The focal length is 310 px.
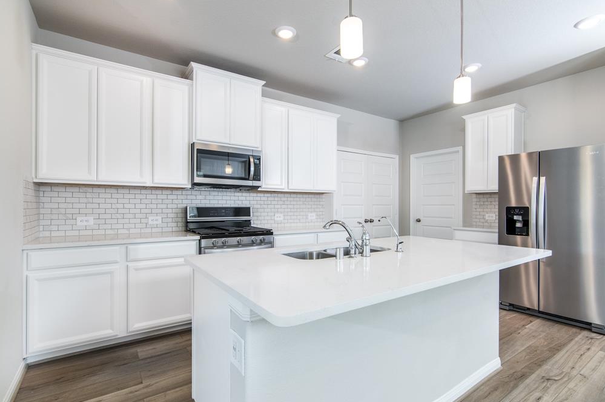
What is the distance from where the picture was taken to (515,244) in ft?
11.4

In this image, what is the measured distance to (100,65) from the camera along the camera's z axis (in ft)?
8.94

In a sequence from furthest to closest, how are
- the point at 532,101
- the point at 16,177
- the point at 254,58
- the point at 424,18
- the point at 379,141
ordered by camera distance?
the point at 379,141 → the point at 532,101 → the point at 254,58 → the point at 424,18 → the point at 16,177

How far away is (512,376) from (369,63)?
3109 mm

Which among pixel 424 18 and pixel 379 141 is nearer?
pixel 424 18

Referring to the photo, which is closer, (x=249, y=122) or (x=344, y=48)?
(x=344, y=48)

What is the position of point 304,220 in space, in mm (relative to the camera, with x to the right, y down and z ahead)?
(29, 278, 4464)

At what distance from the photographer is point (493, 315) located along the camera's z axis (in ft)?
7.34

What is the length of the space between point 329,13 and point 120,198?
8.51 feet

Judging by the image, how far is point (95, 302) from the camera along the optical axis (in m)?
2.51

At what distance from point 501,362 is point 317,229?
7.39 feet

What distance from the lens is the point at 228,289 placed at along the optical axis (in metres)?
1.14

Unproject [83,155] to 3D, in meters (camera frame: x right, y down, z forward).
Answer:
(-1.88, -0.39, 2.66)

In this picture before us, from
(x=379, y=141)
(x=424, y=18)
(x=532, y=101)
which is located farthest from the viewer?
(x=379, y=141)

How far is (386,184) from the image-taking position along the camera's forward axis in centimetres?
545

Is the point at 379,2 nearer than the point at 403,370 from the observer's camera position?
No

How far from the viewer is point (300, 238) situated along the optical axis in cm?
376

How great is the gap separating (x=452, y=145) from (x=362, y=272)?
4229 millimetres

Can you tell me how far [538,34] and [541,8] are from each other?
456mm

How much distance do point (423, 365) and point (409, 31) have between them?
2669 mm

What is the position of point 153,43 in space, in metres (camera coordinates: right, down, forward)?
(-1.44, -1.52, 2.99)

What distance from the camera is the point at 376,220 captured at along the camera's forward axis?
5.24m

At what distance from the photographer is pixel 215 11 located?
98.9 inches
